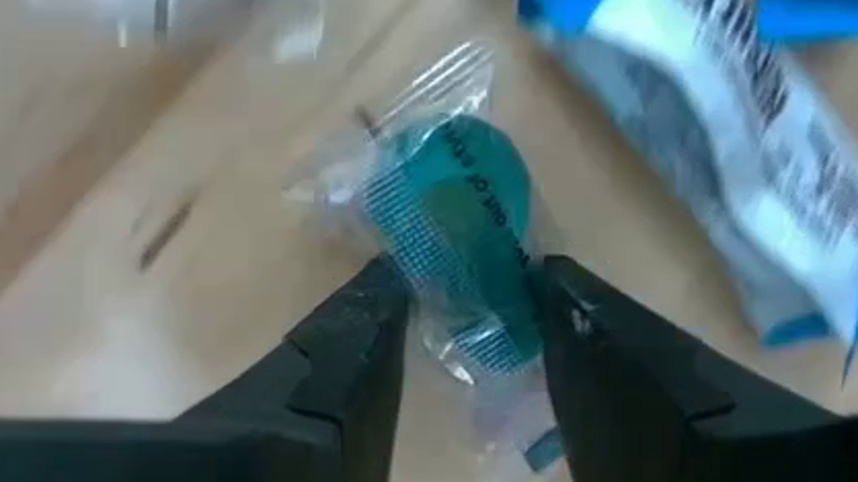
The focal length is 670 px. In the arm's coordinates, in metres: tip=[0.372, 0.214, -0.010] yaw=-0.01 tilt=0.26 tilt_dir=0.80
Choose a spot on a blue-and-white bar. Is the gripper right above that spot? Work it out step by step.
Blue-and-white bar: at (721, 130)
Spot straight below the gripper: (479, 292)
Offset right in the picture ≈ 0.031 m
Offset up in the picture ≈ 0.027 m
Picture right, in the arm's axes = (cos(yaw), sin(yaw)) = (cos(-0.01), sin(-0.01)) = (1.000, -0.010)
Picture up, in the arm's axes = (-sin(yaw), cos(yaw)) = (0.010, 1.000)
Move = offset right × picture right + offset up × picture up = 0.031 × (1.000, -0.010) + 0.027 × (0.010, 1.000) = (0.031, 0.027) m
New position = tip + move = (0.372, 0.214) + (0.031, 0.027) = (0.403, 0.241) m
Length of the move = √(0.031² + 0.027²) = 0.041 m
Lined up (within 0.02 m)? 0.041 ≥ 0.02, so no
